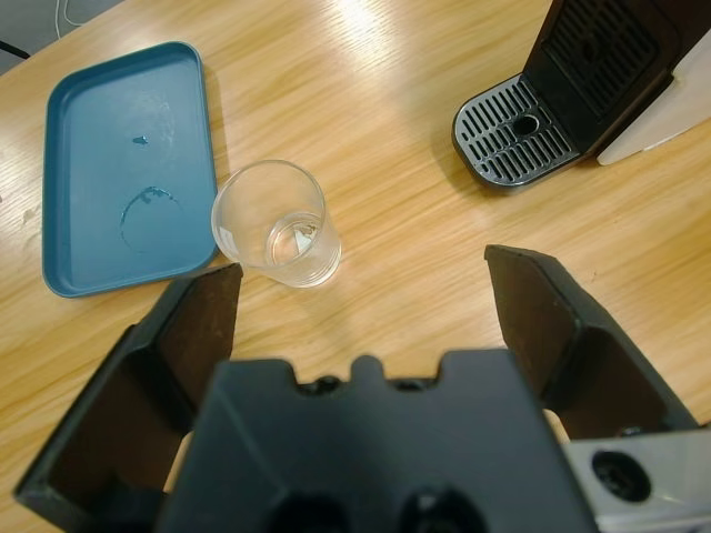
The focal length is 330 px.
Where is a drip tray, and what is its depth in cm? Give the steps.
Pixel: (509, 139)
Opposite edges: (479, 96), (538, 179)
Size in pixels = √((538 - 479)² + (179 - 96)²) = 102 px
Physical size ≈ 8.3 cm
Distance = focal length · physical size / size in pixels = 330 · 8.3 / 102 = 26.9 cm
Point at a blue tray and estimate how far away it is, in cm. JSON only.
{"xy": [129, 193], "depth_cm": 30.8}
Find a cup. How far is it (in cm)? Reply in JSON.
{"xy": [272, 228], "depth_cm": 28.7}
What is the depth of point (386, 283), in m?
0.271
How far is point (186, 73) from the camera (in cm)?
32.4
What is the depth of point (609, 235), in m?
0.259
